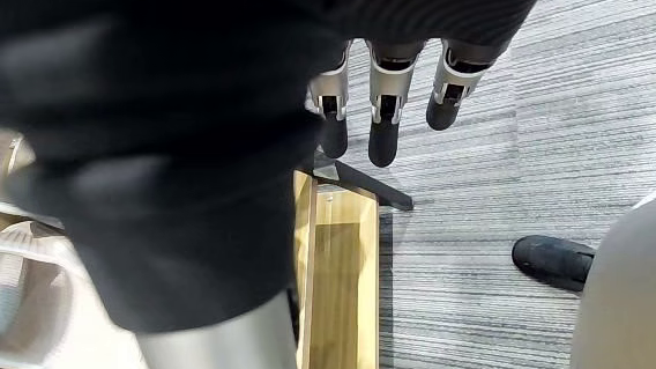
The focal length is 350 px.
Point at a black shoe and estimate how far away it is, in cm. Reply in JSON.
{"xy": [556, 262], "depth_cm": 48.8}
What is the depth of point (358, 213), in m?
0.57
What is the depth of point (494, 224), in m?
0.56
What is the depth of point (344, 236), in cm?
56.4
